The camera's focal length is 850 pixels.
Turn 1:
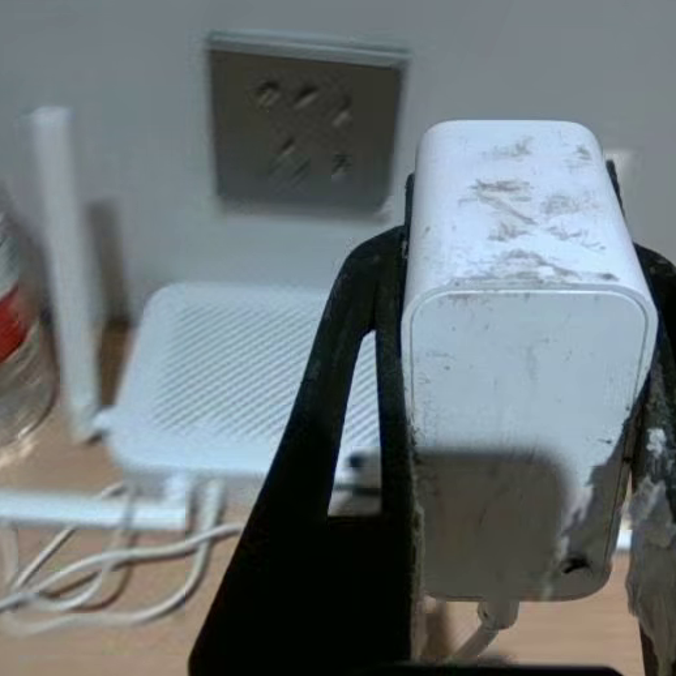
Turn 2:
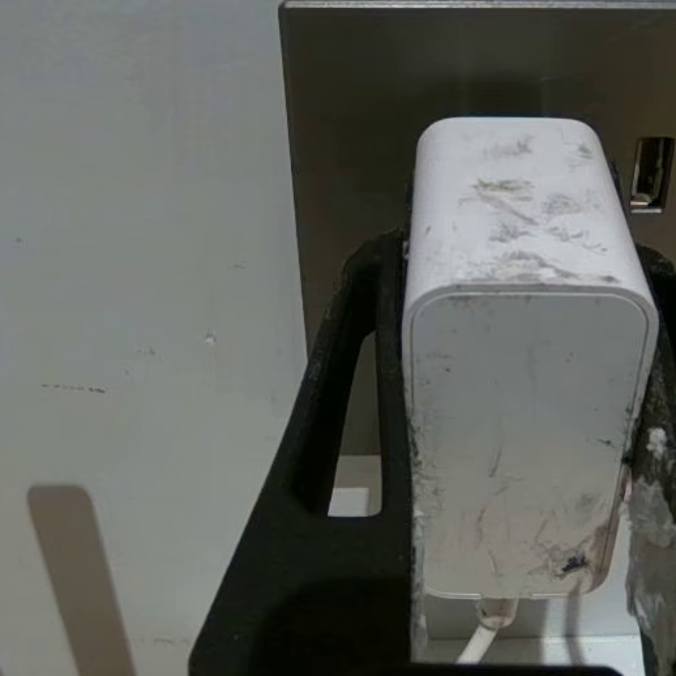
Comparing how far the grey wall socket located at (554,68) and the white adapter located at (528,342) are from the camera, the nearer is the white adapter.
